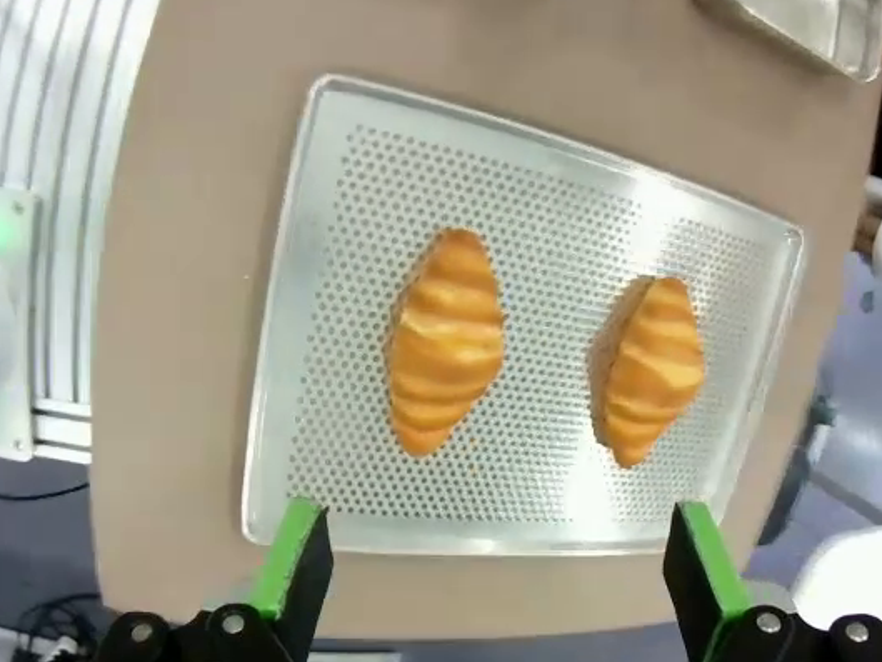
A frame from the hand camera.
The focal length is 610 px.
Which is narrower in reality: the perforated tray at (394, 165) or the bread at (447, 339)? -> the bread
can you tell me if the perforated tray at (394, 165) is down or up from the bread at (447, 339) in the picture? -> up
